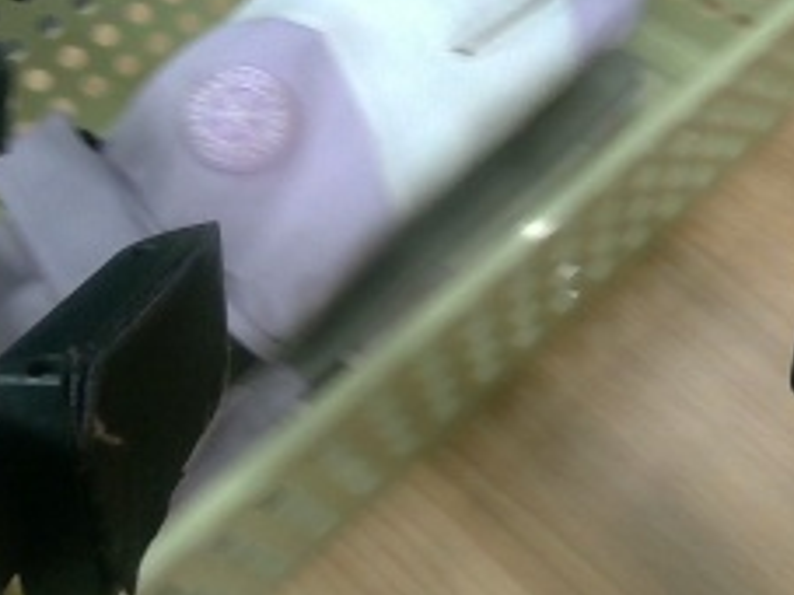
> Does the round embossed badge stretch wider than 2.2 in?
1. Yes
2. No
2
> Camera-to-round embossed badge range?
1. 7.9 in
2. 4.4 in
1
